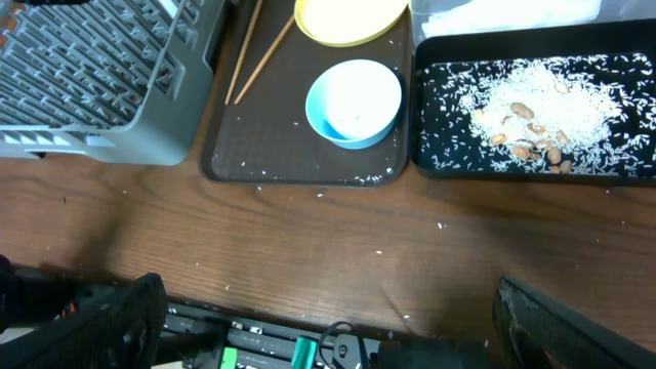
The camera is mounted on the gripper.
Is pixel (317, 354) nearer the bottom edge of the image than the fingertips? yes
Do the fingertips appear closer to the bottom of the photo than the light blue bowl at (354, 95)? yes
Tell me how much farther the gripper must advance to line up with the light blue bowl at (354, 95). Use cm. 38.7cm
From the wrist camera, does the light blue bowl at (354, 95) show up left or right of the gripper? right
